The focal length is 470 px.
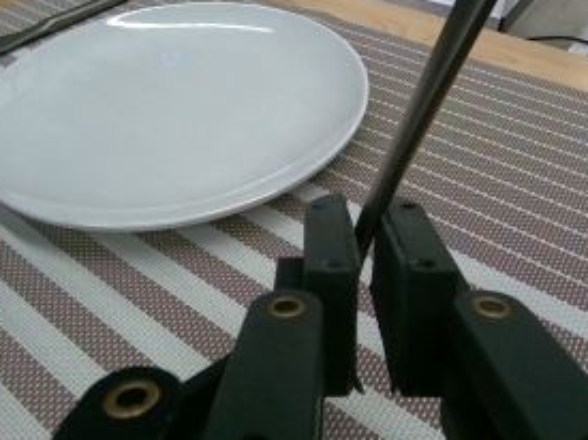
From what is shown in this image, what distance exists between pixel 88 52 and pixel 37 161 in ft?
0.333

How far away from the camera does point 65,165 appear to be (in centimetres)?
22.3

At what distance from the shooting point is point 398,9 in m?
0.334

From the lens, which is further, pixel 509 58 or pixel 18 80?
pixel 509 58

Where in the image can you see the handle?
[435, 69]

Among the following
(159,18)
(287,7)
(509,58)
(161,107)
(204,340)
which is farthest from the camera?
(287,7)

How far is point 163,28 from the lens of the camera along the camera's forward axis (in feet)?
0.996

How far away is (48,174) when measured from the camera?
21.6 centimetres

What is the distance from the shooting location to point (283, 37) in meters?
0.285

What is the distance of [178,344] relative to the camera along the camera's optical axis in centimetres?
16.4

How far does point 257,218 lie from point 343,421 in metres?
0.091

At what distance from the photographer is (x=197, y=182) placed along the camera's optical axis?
212 mm

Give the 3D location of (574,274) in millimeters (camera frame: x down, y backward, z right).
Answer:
(21, -174, 109)

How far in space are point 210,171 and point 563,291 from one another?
6.12 inches

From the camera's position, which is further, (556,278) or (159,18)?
(159,18)

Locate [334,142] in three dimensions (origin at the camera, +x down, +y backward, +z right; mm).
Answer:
(-35, -205, 18)

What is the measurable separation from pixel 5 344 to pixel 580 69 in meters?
0.323

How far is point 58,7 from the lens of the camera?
0.359m
